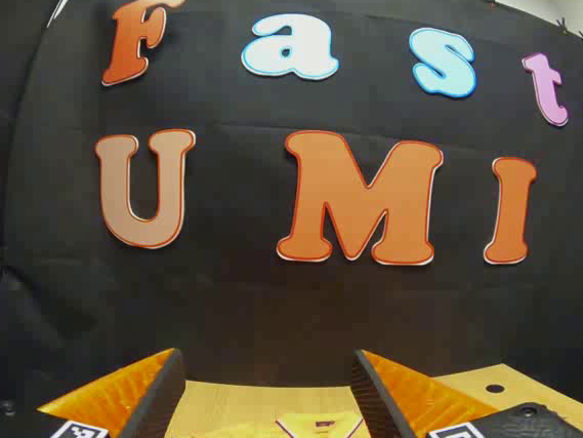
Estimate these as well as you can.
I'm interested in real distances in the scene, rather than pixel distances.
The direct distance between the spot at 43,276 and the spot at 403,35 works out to 0.906 meters.
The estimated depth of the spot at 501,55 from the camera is 0.572 meters.
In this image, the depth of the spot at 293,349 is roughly 0.545 meters.
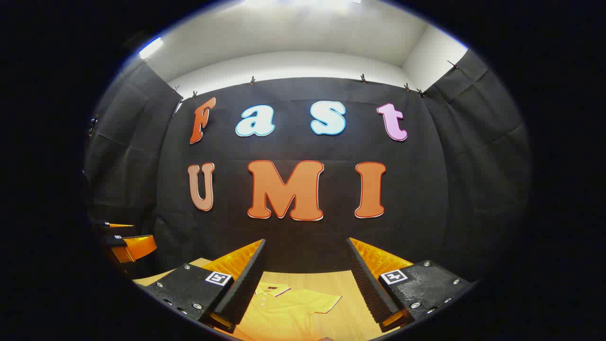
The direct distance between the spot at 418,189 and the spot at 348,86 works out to 0.782 meters.
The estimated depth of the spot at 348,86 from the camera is 0.734 meters.
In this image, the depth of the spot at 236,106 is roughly 0.708 meters.
